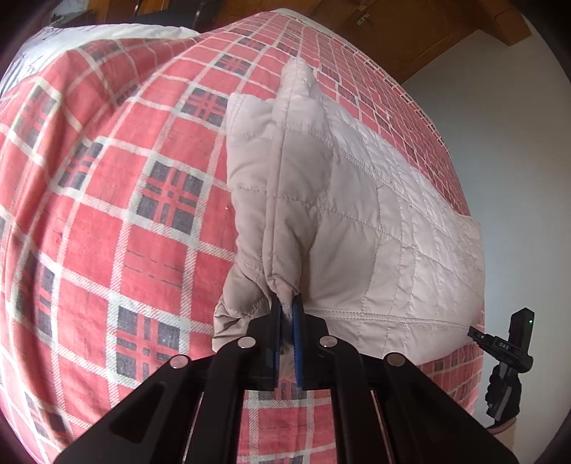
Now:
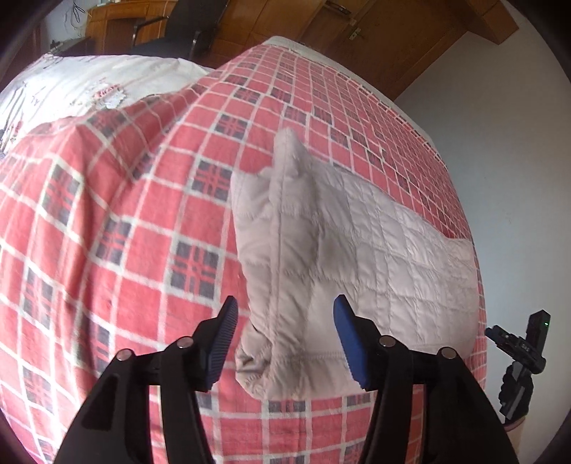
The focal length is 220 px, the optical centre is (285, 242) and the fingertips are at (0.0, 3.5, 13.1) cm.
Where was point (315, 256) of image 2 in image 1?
[326, 183]
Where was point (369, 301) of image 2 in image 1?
[392, 253]
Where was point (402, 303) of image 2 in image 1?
[426, 264]
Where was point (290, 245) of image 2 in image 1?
[294, 163]
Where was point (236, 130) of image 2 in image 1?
[238, 68]
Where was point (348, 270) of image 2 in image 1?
[368, 209]
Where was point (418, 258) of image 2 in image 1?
[436, 221]
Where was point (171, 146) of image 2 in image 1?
[164, 74]
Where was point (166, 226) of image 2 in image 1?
[144, 145]
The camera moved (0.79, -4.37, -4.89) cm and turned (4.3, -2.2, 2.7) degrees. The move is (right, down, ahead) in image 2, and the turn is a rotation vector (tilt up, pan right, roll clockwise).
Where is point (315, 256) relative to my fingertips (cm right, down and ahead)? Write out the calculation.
In image 1: (326, 183)
Lens distortion: small
Without the rotation = (326, 183) rotated by (-4.3, 2.2, -2.7) degrees = (332, 198)
Shift in y = 198 - 256 = -58 px
Pixels from centre = 198 - 242 = -44 px
Depth = (focal length * move down - pixels from centre * move ahead) / shift = (220 * (-4.37) - (-44) * (-4.89)) / (-58) = (-961.4 - 215.16) / (-58) = -1176.56 / (-58) = 20.3 cm
Right of the camera = (x - centre x) * depth / focal length = (315 - 285) * 20.3 / 220 = 2.8 cm
Down from the camera = (y - centre y) * depth / focal length = (256 - 242) * 20.3 / 220 = 1.3 cm
From the fingertips = (right, down, depth) - fingertips = (2.8, 1.3, 20.3) - (0.0, 3.5, 13.1) = (2.8, -2.2, 7.2) cm
Would closing now pinch that exact spot? no
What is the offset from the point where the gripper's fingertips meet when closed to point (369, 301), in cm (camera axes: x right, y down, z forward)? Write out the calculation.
In image 1: (392, 253)
Lens distortion: too large to triangulate
Depth ~ 21.9 cm
Right of the camera ~ 9.1 cm
Down from the camera ~ 6.3 cm
From the fingertips = (right, down, depth) - fingertips = (9.1, 6.3, 21.9) - (0.0, 3.5, 13.1) = (9.1, 2.8, 8.8) cm
Would closing now pinch that exact spot? no
